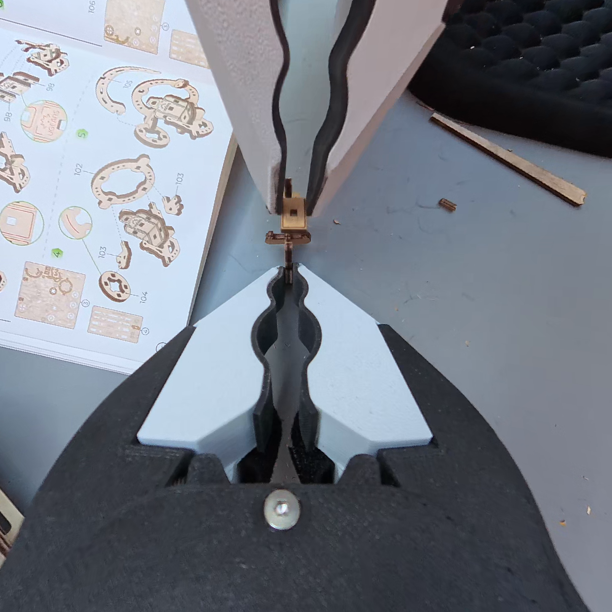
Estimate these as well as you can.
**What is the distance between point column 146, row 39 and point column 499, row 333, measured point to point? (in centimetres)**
Close to 23.8 centimetres.

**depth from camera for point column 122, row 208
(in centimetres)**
The camera is 13.6 centimetres from point column 122, row 208.

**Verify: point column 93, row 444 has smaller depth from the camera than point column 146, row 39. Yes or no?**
Yes.

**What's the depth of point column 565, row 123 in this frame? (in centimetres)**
I'd say 16.6 centimetres.

